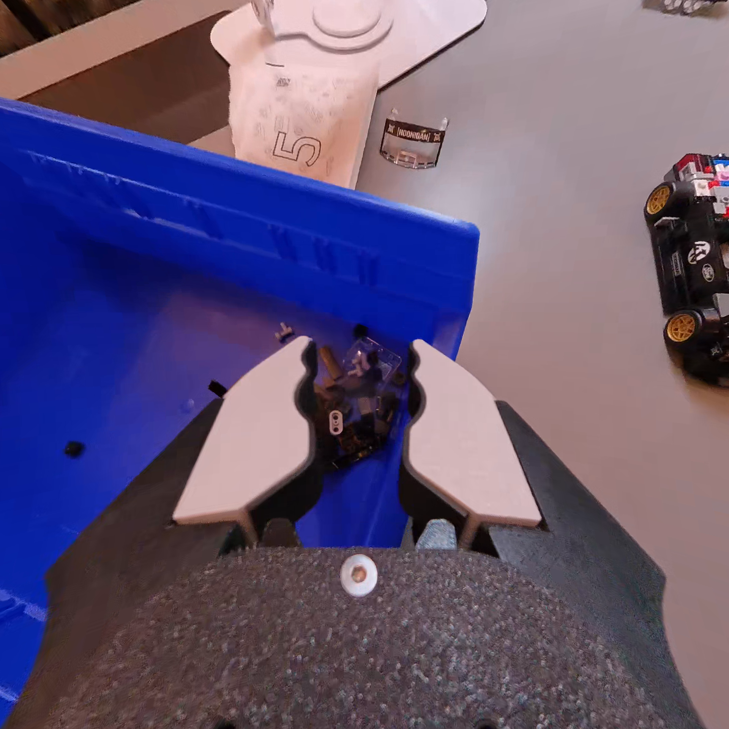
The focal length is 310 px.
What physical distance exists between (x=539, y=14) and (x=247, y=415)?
1.440 feet

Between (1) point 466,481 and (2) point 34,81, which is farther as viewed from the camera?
(2) point 34,81

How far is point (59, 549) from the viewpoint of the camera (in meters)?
0.17

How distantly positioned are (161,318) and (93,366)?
0.179 ft

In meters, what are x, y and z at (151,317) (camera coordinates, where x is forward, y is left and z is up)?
(0.221, 0.153, 0.034)

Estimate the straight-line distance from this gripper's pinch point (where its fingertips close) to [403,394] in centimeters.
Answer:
6.5

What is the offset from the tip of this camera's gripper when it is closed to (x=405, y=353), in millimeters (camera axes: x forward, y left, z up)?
(63, -29, -2)

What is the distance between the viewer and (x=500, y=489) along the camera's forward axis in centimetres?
6.7

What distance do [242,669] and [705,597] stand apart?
255mm

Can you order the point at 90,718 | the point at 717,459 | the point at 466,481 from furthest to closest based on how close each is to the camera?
the point at 717,459 → the point at 466,481 → the point at 90,718

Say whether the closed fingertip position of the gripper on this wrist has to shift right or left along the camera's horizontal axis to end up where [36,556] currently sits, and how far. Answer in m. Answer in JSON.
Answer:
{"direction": "left", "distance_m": 0.177}

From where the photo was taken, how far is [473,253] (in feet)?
0.40

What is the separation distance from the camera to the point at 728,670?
0.16 m

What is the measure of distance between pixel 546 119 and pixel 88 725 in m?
0.38

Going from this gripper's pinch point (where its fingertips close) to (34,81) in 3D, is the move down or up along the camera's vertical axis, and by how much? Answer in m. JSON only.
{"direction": "up", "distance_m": 0.257}

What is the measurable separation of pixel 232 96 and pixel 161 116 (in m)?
0.07

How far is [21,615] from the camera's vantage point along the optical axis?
0.14 metres

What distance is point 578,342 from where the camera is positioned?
207mm

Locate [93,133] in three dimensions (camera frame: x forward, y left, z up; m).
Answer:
(0.134, 0.118, 0.101)

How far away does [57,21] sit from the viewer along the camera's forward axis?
1376 millimetres

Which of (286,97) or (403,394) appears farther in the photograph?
(286,97)

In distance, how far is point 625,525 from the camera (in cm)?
17.8

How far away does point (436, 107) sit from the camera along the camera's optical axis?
0.861ft

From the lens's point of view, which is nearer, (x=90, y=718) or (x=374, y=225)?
(x=90, y=718)

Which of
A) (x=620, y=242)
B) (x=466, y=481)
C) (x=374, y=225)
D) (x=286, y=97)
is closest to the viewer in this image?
(x=466, y=481)

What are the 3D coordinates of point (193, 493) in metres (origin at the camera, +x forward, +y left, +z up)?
(0.064, 0.036, -0.027)

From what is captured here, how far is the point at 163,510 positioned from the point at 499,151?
0.31m
